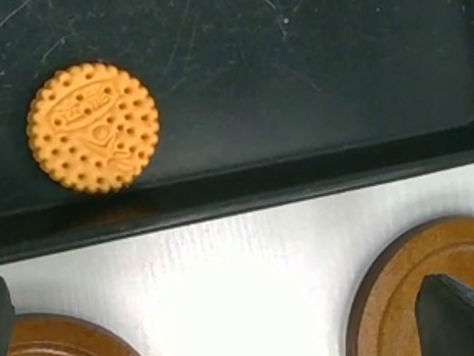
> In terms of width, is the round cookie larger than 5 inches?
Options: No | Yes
No
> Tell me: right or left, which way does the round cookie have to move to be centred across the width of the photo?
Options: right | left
right
